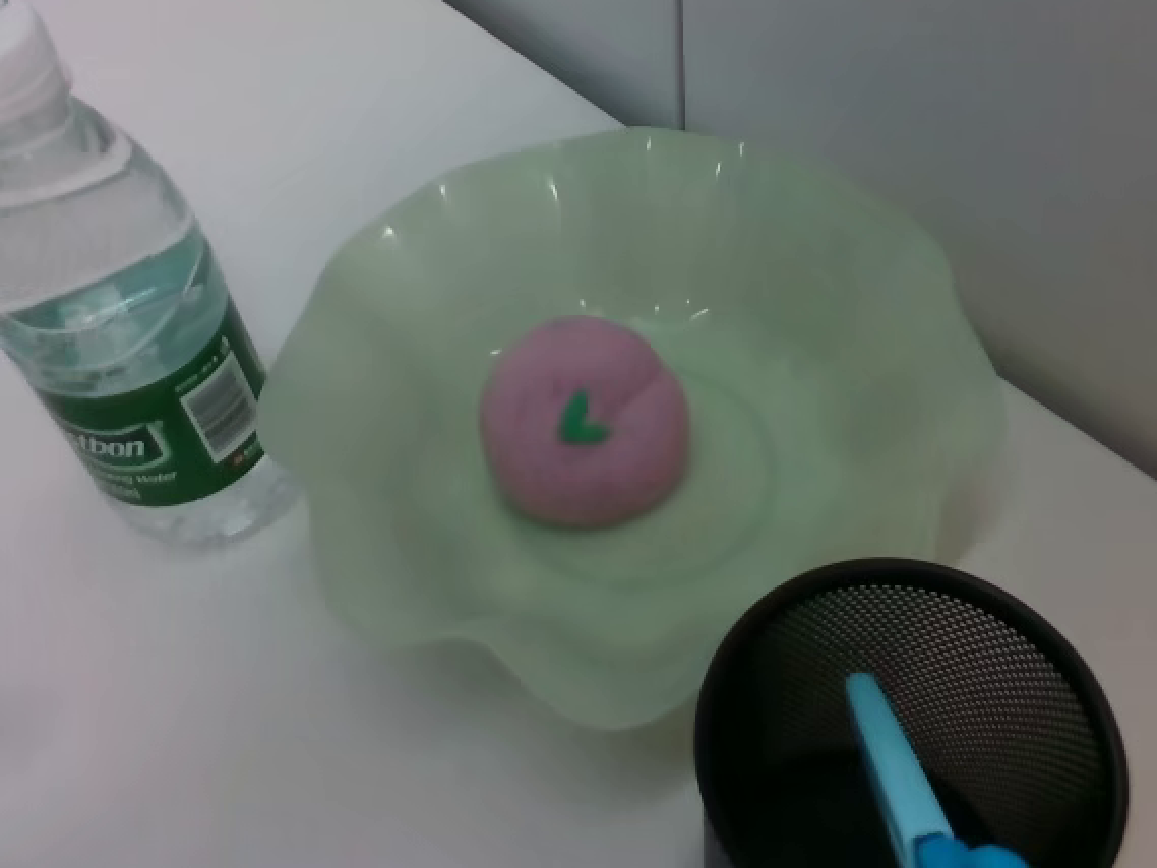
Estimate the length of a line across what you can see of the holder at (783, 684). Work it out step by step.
Real size ≈ 8.2 cm
Opposite edges: (696, 713), (1111, 713)
Apparent size = 1111 - 696 = 415 px
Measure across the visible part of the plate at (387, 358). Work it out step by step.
Real size ≈ 21.4 cm
Opposite edges: (323, 585), (918, 230)
Apparent size = sqrt((918 - 323)^2 + (585 - 230)^2) = 693 px
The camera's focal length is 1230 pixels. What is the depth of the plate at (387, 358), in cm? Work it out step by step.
Depth = focal length * real size / apparent size = 1230 * 21.4 / 693 = 38.0 cm
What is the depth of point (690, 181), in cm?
43.1
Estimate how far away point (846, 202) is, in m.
0.413
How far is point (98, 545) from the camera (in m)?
0.398
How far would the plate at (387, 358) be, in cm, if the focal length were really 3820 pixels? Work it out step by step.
Depth = focal length * real size / apparent size = 3820 * 21.4 / 693 = 118.0 cm
